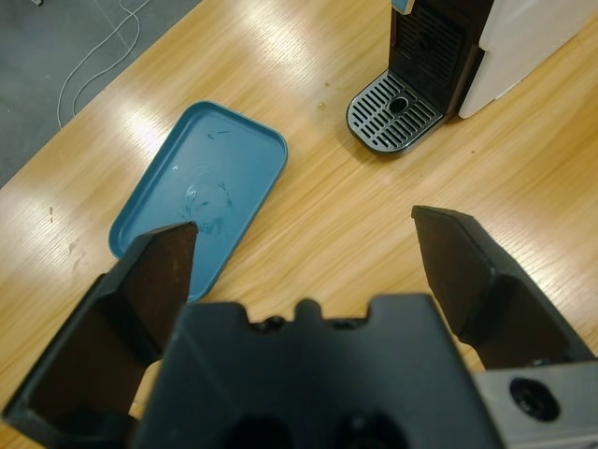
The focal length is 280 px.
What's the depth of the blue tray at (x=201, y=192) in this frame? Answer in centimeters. About 36 cm
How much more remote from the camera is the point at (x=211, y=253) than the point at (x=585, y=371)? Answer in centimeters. About 29 cm
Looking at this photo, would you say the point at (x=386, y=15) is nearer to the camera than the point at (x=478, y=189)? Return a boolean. False
